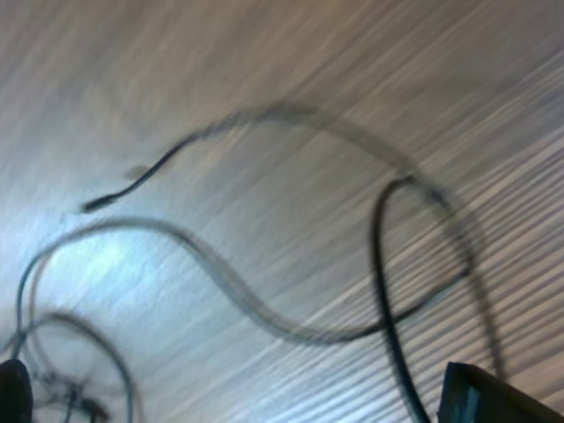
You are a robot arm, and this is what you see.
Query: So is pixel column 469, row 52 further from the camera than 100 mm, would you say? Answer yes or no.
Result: yes
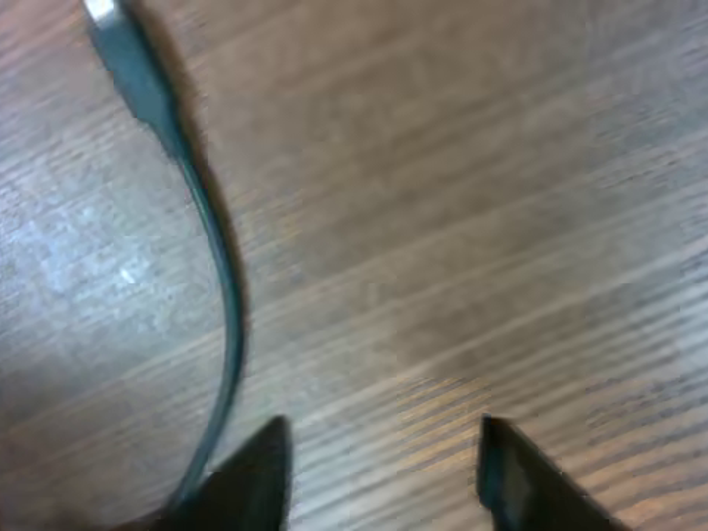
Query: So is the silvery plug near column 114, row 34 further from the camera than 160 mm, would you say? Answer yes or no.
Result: no
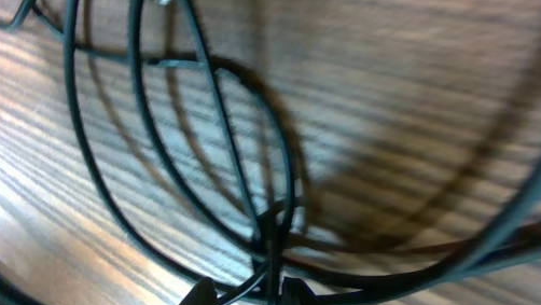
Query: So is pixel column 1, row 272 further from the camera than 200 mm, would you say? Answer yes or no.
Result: yes
